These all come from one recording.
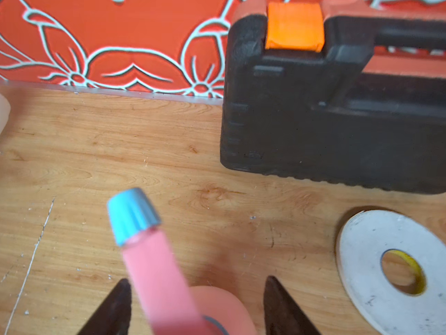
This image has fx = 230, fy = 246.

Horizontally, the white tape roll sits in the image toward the right.
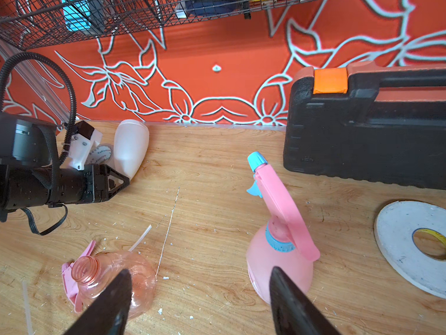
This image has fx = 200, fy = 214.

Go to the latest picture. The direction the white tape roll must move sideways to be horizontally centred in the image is left.
